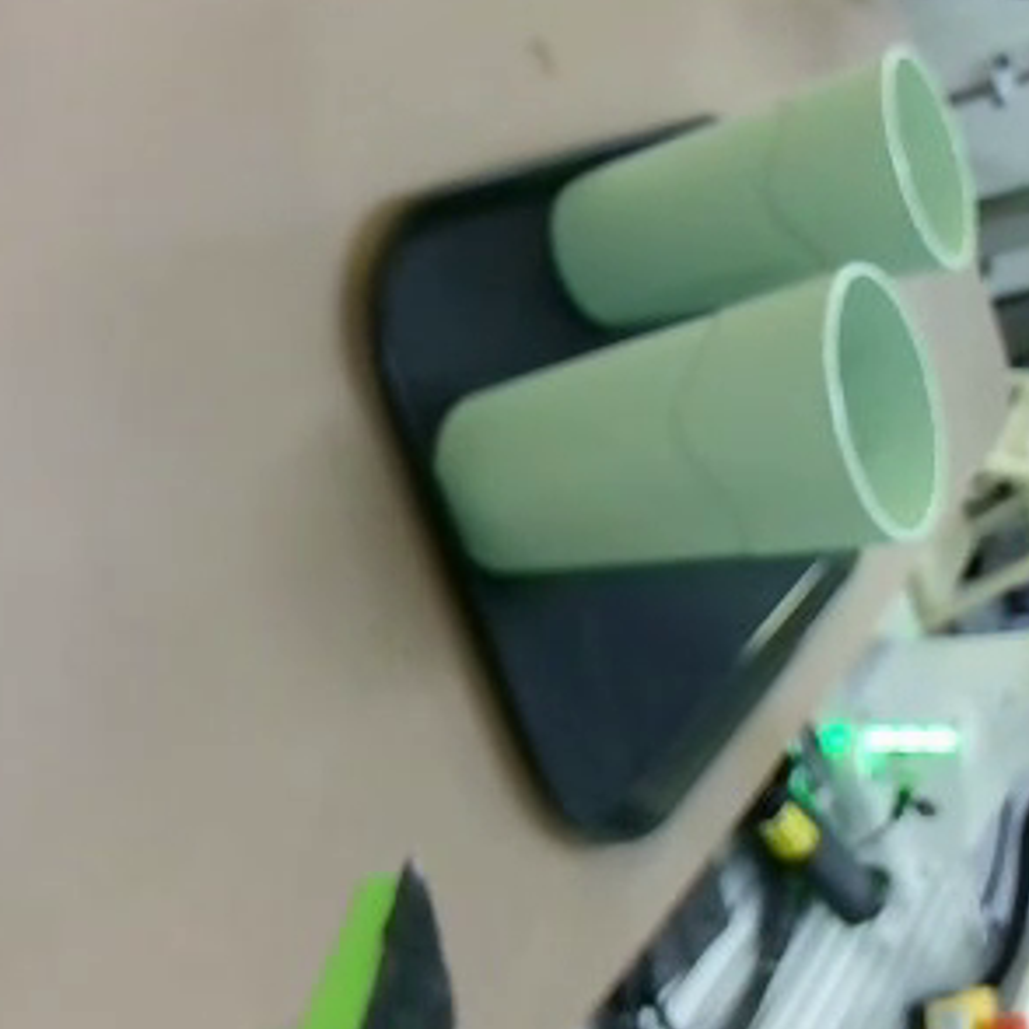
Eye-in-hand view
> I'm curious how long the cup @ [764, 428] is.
17.0 centimeters.
